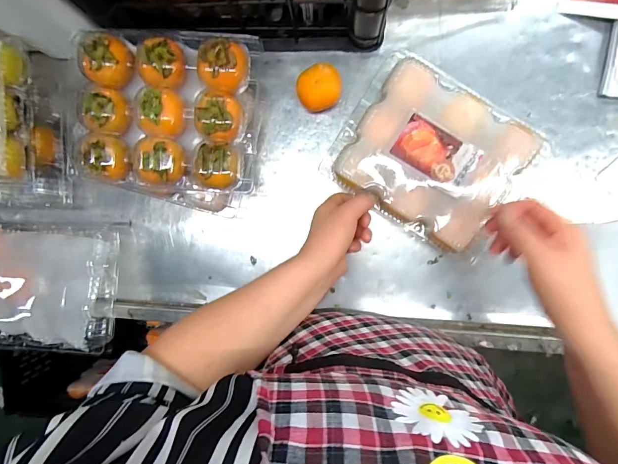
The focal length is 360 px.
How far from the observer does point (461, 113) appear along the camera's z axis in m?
0.420

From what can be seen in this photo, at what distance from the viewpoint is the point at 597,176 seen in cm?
46.5

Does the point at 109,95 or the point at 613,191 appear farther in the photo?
the point at 613,191

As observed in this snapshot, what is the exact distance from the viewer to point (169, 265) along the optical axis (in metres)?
0.514

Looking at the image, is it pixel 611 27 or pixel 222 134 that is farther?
pixel 611 27

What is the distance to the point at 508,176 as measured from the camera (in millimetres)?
426

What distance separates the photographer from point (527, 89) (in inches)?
18.26

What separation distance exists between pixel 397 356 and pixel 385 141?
23.9 centimetres

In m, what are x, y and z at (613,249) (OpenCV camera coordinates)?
(0.376, 0.023, 0.461)

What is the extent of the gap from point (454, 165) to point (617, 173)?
0.708ft

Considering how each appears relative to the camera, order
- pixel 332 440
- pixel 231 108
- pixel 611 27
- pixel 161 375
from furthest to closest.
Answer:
pixel 611 27
pixel 231 108
pixel 161 375
pixel 332 440

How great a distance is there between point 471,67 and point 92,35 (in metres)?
0.445

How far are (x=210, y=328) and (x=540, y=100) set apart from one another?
1.549 feet

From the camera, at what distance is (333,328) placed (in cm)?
38.0

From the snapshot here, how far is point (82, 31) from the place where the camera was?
1.353 ft

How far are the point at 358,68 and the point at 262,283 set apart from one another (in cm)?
30.7

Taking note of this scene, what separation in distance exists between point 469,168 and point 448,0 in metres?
0.234

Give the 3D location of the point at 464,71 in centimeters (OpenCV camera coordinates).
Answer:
(19.1, -19.7, 46.6)

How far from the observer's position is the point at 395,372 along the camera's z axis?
311mm

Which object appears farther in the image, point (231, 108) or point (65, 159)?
point (65, 159)

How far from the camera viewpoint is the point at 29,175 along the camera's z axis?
0.439 meters

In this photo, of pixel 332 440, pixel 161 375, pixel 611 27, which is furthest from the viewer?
pixel 611 27

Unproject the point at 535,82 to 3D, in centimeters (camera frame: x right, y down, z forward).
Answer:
(27.5, -18.2, 46.3)
